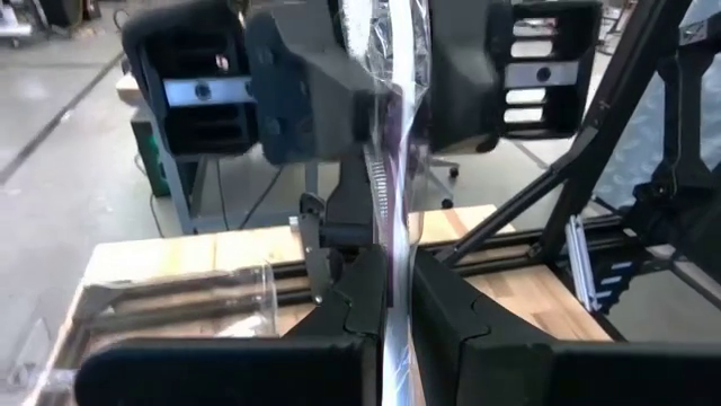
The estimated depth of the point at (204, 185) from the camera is 187.4 centimeters.
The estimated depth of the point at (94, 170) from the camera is 241.4 centimeters.
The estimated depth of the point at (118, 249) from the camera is 61.3 centimeters.
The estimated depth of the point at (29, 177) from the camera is 230.4 centimeters.
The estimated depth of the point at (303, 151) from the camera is 13.6 centimeters.
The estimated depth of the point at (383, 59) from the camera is 10.2 centimeters.
